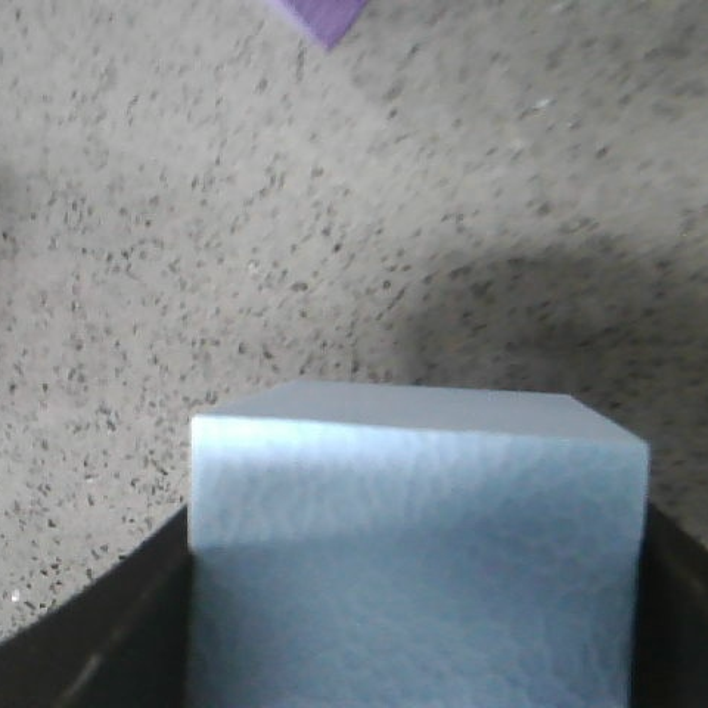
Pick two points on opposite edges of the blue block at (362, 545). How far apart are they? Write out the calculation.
True size ≈ 5.6 cm
Opposite edges: (192, 544), (639, 548)
Size in pixels = √((639 - 192)² + (548 - 544)²) = 447 px
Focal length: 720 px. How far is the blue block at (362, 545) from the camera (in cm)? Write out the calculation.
Distance = focal length · true size / size in pixels = 720 · 5.6 / 447 = 9.0 cm
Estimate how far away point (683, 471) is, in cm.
18.0
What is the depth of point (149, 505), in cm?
20.5
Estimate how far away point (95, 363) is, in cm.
20.8
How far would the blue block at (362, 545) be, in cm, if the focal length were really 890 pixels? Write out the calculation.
Distance = focal length · true size / size in pixels = 890 · 5.6 / 447 = 11.1 cm
